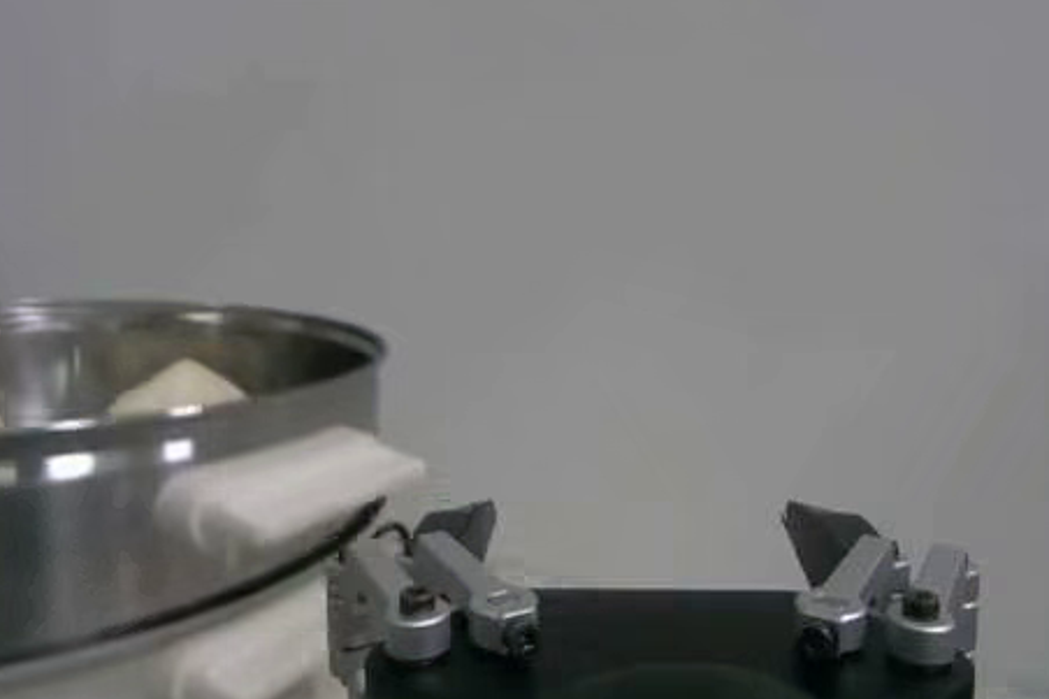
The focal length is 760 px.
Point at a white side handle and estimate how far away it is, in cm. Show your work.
Location: (270, 495)
Edges: (170, 530), (401, 453)
Size in the image = √((401 − 170)² + (530 − 453)²) = 243 px
True size ≈ 8.5 cm
Distance = focal length × true size ÷ size in the image = 760 × 8.5 ÷ 243 = 26.6 cm
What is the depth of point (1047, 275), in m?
0.46
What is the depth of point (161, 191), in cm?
72.7
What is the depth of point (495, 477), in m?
0.63
